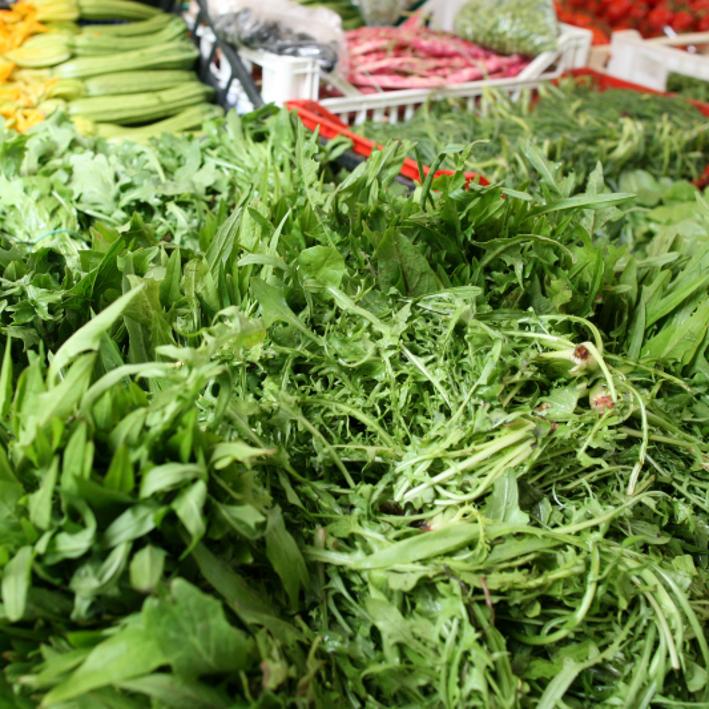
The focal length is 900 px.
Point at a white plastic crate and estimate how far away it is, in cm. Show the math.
Location: (470, 88)
Opposite edges: (329, 109), (589, 48)
Span in the image = √((589 - 329)² + (109 - 48)²) = 267 px
True span ≈ 34.2 cm
Distance = focal length · true span / span in the image = 900 · 34.2 / 267 = 115.3 cm
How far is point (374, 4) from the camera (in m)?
1.300
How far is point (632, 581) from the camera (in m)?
0.569
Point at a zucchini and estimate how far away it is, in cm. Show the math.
Location: (141, 104)
Opposite edges: (69, 113), (212, 93)
Span in the image = √((212 - 69)² + (113 - 93)²) = 144 px
True span ≈ 17.2 cm
Distance = focal length · true span / span in the image = 900 · 17.2 / 144 = 107.5 cm
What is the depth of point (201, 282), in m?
0.643
